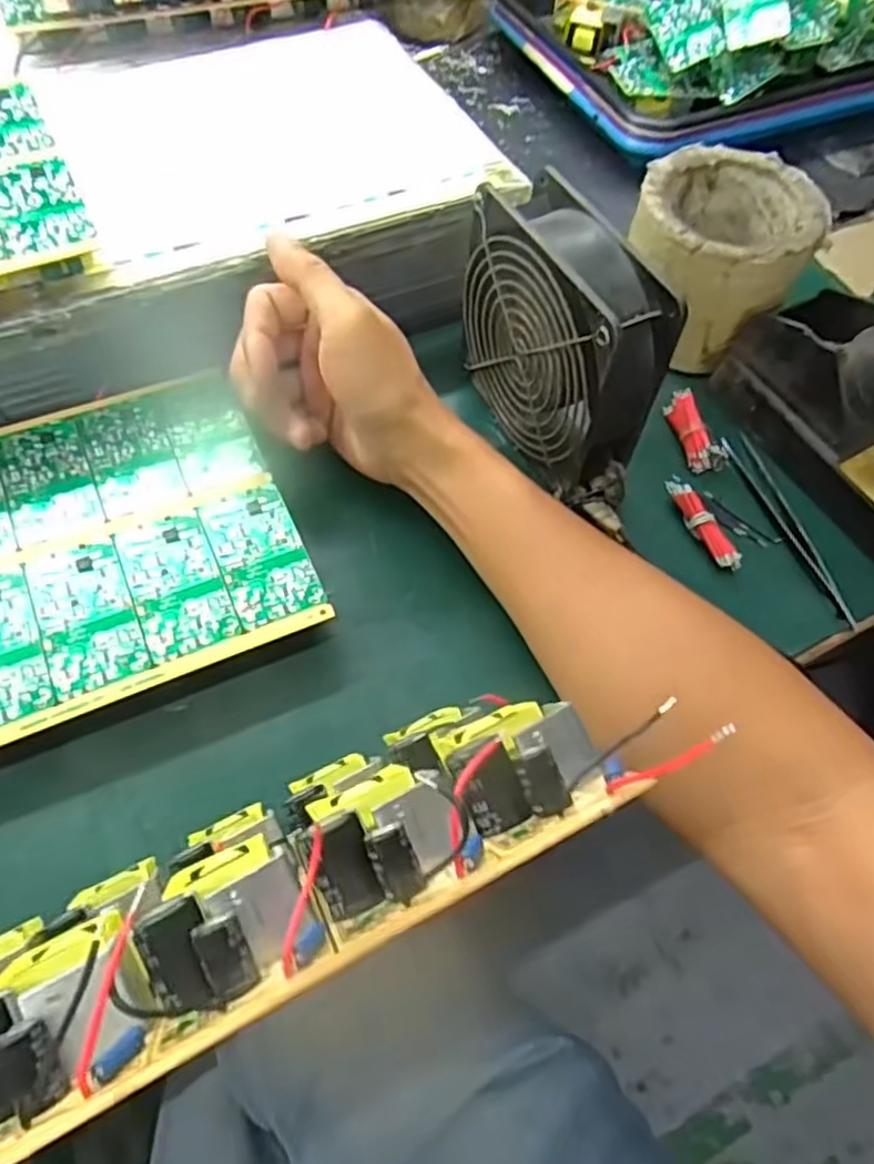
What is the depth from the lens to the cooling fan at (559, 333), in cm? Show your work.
Edges: (571, 185), (571, 509)
Physical size across the line of sight ≈ 16.4 cm
Size in the image = 509 - 185 = 324 px
Focal length ≈ 760 px
Depth = focal length * physical size / size in the image = 760 * 16.4 / 324 = 38.5 cm
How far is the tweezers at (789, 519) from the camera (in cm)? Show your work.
Edges: (727, 437), (858, 627)
Physical size across the line of sight ≈ 12.2 cm
Size in the image = sqrt((858 - 727)^2 + (627 - 437)^2) = 231 px
Depth = focal length * physical size / size in the image = 760 * 12.2 / 231 = 40.1 cm
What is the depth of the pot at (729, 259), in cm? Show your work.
Edges: (706, 145), (706, 375)
Physical size across the line of sight ≈ 13.6 cm
Size in the image = 375 - 145 = 230 px
Depth = focal length * physical size / size in the image = 760 * 13.6 / 230 = 44.9 cm
